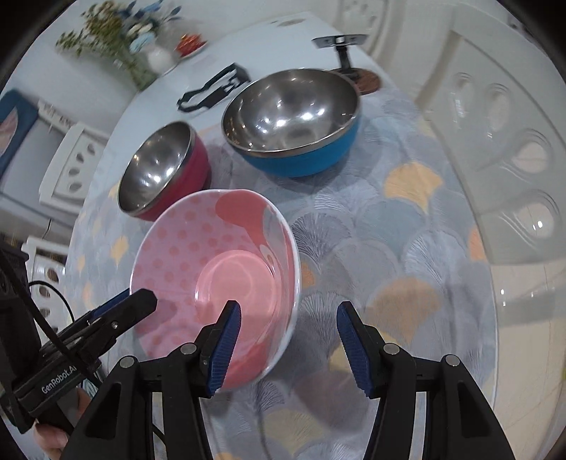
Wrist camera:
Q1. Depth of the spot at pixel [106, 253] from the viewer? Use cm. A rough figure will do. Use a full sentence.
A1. The estimated depth of the spot at pixel [106, 253] from the camera is 28 centimetres.

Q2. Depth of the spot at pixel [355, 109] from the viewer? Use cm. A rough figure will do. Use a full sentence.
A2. The estimated depth of the spot at pixel [355, 109] from the camera is 14 centimetres.

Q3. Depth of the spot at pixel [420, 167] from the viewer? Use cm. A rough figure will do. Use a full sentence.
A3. The estimated depth of the spot at pixel [420, 167] from the camera is 16 centimetres.

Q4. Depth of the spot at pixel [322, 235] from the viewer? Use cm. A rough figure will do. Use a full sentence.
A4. The estimated depth of the spot at pixel [322, 235] from the camera is 18 centimetres.

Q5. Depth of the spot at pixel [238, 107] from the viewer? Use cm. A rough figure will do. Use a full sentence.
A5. The estimated depth of the spot at pixel [238, 107] from the camera is 17 centimetres.

